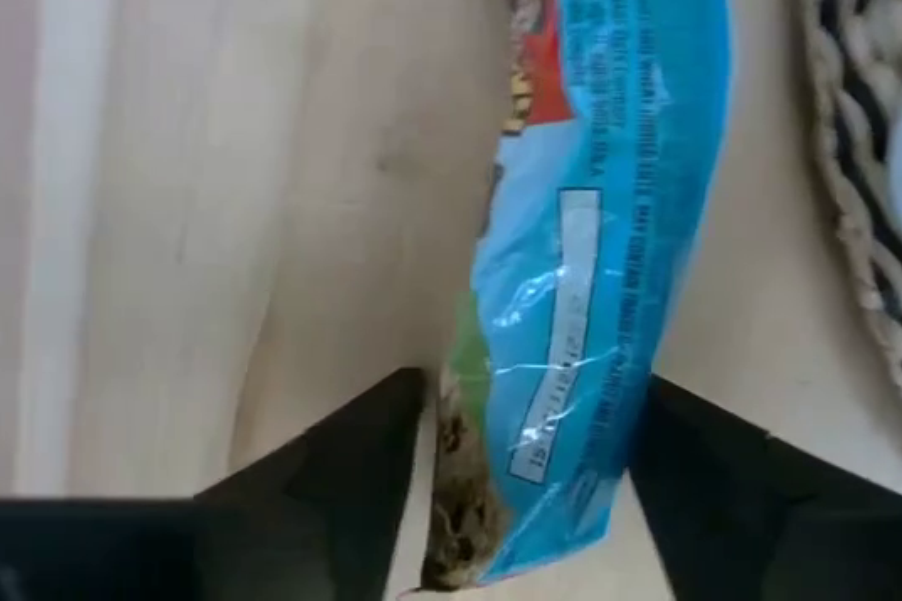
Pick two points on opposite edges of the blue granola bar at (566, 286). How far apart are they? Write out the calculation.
Actual size ≈ 3.1 cm
Opposite edges: (472, 268), (669, 307)
Size in the image = √((669 − 472)² + (307 − 268)²) = 201 px
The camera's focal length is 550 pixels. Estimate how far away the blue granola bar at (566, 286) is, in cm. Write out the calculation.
Depth = focal length × actual size / size in the image = 550 × 3.1 / 201 = 8.5 cm
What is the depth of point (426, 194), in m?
0.10
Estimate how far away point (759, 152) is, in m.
0.10
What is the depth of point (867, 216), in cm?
9.9
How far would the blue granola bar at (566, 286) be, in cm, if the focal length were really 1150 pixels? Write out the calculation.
Depth = focal length × actual size / size in the image = 1150 × 3.1 / 201 = 17.7 cm
